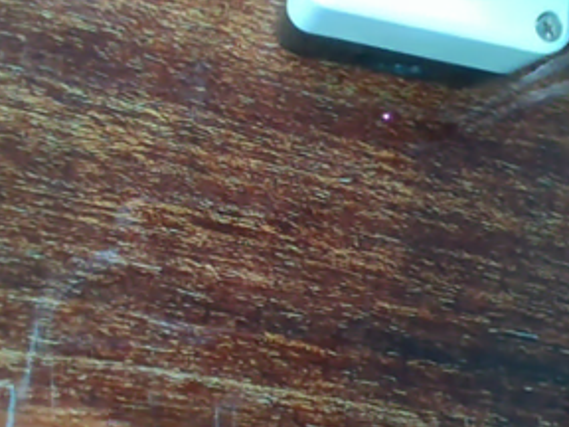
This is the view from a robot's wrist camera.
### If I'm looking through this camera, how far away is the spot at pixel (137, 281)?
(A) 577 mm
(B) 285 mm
(B) 285 mm

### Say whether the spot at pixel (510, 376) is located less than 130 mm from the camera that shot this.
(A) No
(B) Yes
(A) No

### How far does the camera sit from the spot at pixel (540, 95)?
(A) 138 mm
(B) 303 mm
(B) 303 mm

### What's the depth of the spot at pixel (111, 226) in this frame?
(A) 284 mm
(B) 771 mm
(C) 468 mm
(A) 284 mm

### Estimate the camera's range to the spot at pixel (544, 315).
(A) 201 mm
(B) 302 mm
(B) 302 mm

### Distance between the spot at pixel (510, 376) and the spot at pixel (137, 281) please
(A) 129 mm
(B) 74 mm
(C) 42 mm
(A) 129 mm

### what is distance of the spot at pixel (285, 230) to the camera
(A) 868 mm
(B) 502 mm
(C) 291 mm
(C) 291 mm

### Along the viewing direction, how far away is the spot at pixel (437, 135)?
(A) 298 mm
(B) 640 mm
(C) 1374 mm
(A) 298 mm

